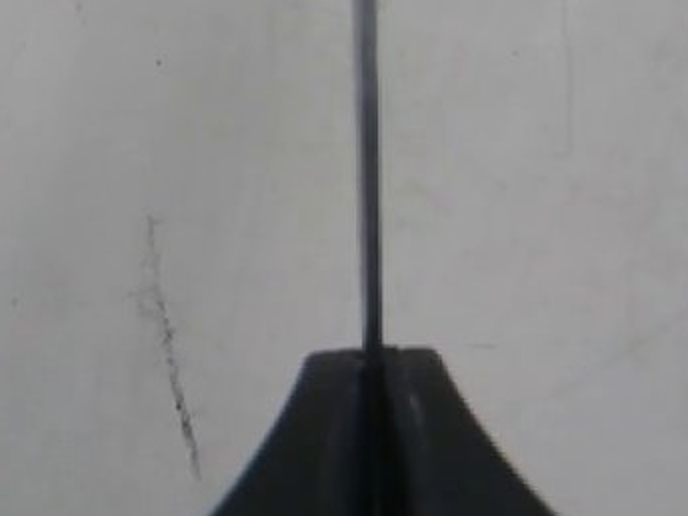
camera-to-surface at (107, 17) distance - 8.2 in
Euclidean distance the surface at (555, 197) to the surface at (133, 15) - 3.8 in
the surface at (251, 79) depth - 8.0 in
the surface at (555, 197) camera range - 7.5 in
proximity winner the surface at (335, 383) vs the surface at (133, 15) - the surface at (335, 383)
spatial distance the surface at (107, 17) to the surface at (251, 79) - 1.4 in
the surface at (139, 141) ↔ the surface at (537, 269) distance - 3.6 in
